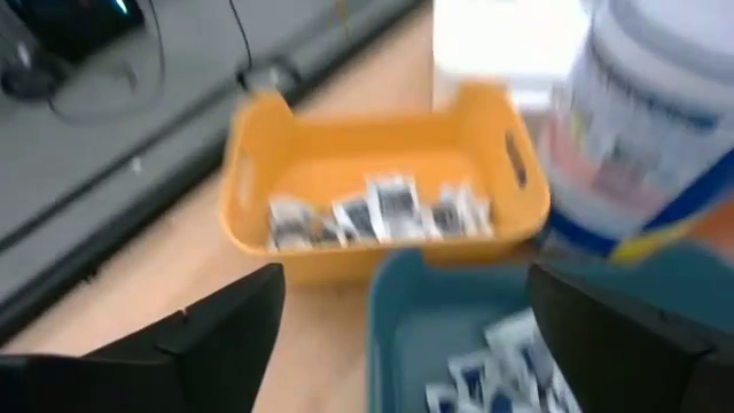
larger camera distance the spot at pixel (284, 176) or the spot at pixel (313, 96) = the spot at pixel (313, 96)
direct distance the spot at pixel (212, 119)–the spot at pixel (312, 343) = 1.629 metres
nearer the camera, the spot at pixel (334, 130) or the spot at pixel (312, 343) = the spot at pixel (312, 343)
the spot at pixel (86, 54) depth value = 1.940 metres
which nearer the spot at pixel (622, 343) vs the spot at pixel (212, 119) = the spot at pixel (622, 343)
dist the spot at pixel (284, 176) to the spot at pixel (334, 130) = 0.058 metres
